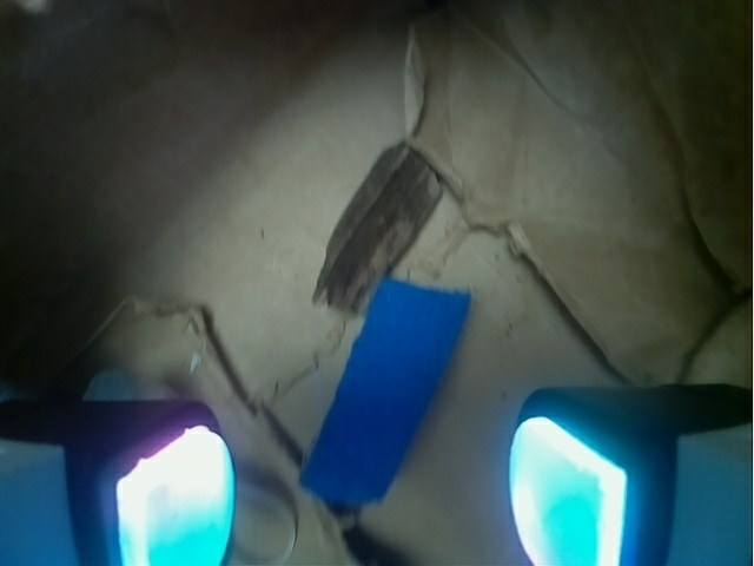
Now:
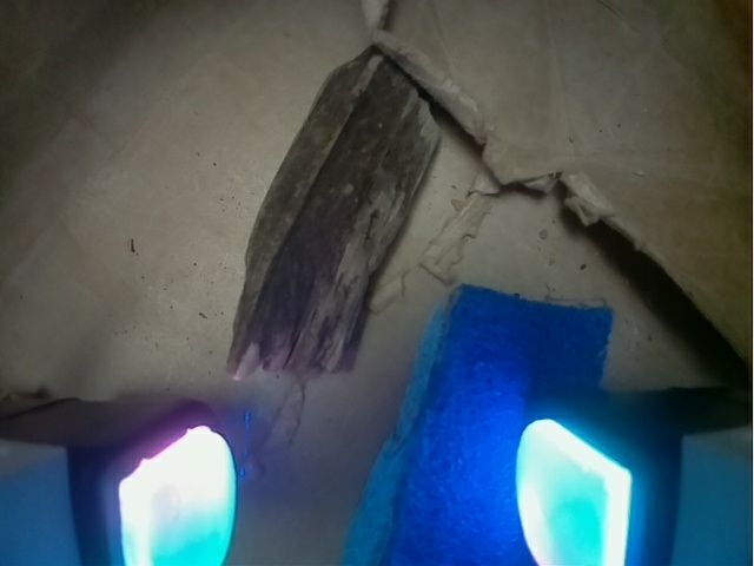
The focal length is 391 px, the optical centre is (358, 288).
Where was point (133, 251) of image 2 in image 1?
[262, 237]
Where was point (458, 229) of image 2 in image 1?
[446, 247]
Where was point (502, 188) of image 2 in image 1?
[471, 228]
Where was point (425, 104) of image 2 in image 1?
[433, 174]
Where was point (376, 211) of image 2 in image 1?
[396, 233]
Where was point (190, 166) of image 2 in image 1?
[299, 193]
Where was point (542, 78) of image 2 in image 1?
[510, 162]
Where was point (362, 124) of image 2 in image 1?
[394, 187]
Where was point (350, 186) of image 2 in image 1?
[383, 219]
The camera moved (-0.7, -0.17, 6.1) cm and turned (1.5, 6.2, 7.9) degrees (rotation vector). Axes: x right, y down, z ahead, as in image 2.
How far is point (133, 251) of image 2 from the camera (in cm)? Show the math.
Match in image 1: (262, 237)
Lens distortion: small
Without the rotation = (262, 237) rotated by (-1.5, -6.2, -7.9) degrees = (211, 263)
Parallax in x = 211 - 133 = 78 px
Pixels from centre = 211 - 358 = -147 px
Depth = (focal length * move right - pixels from centre * move ahead) / parallax = (391 * (-0.7) - (-147) * 6.1) / 78 = (-273.7 - (-896.7)) / 78 = 623 / 78 = 8.0 cm
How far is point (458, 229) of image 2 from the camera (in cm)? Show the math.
Match in image 1: (446, 247)
Lens distortion: small
Without the rotation = (446, 247) rotated by (-1.5, -6.2, -7.9) degrees = (397, 249)
Parallax in x = 397 - 458 = -61 px
Pixels from centre = 397 - 358 = 39 px
Depth = (focal length * move right - pixels from centre * move ahead) / parallax = (391 * (-0.7) - 39 * 6.1) / (-61) = (-273.7 - 237.9) / (-61) = -511.6 / (-61) = 8.4 cm
